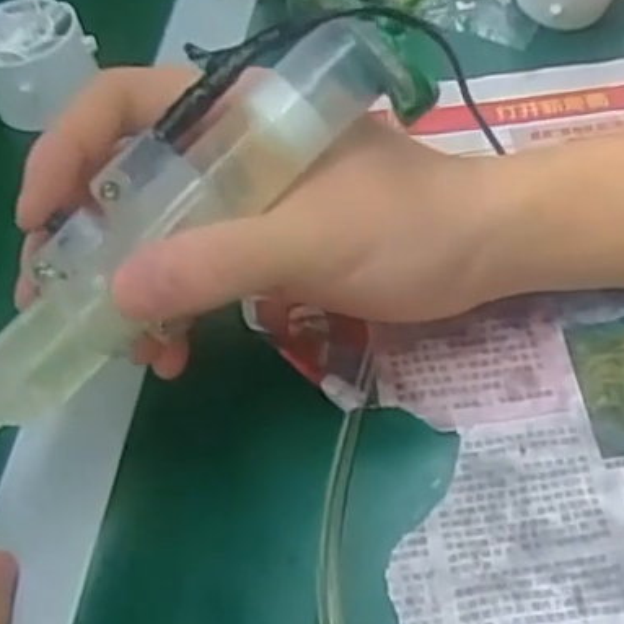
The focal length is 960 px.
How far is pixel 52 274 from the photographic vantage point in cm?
27.1

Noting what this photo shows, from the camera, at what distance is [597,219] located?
307 mm

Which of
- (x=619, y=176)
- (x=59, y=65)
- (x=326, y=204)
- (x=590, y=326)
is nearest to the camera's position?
(x=326, y=204)

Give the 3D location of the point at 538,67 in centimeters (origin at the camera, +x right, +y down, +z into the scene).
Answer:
(10.2, -10.9, 43.5)

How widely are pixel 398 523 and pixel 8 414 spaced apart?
0.398 ft

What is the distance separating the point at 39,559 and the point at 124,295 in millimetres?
102

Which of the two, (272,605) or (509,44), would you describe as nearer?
(272,605)

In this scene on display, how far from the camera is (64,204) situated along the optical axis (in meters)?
0.28

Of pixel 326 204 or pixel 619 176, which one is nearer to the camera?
pixel 326 204

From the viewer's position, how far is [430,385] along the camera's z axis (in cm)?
33.3

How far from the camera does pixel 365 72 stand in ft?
0.90

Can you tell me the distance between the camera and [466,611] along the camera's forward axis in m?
0.28

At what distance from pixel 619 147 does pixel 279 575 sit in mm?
175

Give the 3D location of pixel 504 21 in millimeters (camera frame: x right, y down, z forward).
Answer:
(90, -135, 459)

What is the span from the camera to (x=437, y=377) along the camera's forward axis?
335 mm

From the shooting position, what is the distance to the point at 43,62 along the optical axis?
441 millimetres

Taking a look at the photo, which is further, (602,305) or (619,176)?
(602,305)

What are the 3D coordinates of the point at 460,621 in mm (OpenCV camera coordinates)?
(44, 91, 276)

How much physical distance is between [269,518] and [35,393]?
83 mm

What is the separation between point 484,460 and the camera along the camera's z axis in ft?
1.02

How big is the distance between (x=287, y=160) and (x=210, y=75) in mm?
30

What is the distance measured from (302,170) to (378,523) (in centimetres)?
11.2

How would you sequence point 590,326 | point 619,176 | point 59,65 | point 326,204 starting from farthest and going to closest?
point 59,65 > point 590,326 > point 619,176 > point 326,204
